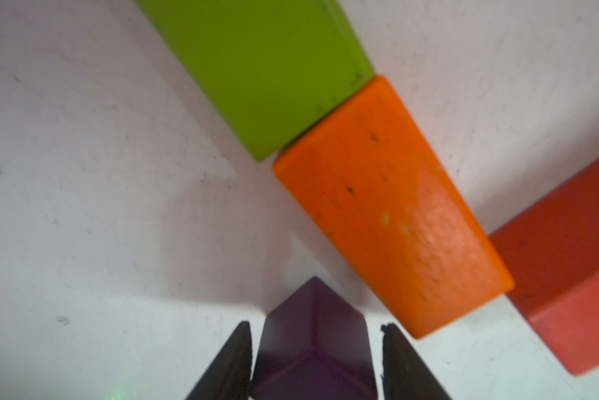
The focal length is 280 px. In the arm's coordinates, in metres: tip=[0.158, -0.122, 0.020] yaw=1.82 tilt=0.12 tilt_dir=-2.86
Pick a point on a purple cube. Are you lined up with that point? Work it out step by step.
Purple cube: pixel (314, 366)
Where the gripper would land: (313, 337)
Gap right in the image ≈ 0.001 m
Gap up in the image ≈ 0.007 m, after correcting for the viewing angle (in raw pixels, the point is below the landing spot)
Image right, in the arm's axes = (cos(yaw), sin(yaw)) = (cos(1.82), sin(1.82)) = (-0.247, 0.969)
Image up, in the arm's axes = (-sin(yaw), cos(yaw)) = (-0.969, -0.247)
Move = gap right × image right + gap up × image up = 0.001 × (-0.247, 0.969) + 0.007 × (-0.969, -0.247) = (-0.007, -0.001) m
Goal = tip + move = (0.158, -0.122) + (-0.007, -0.001) = (0.151, -0.123) m
Length of the move = √((-0.007)² + (-0.001)²) = 0.007 m
Lined up (within 0.02 m)? 0.007 < 0.02, so yes
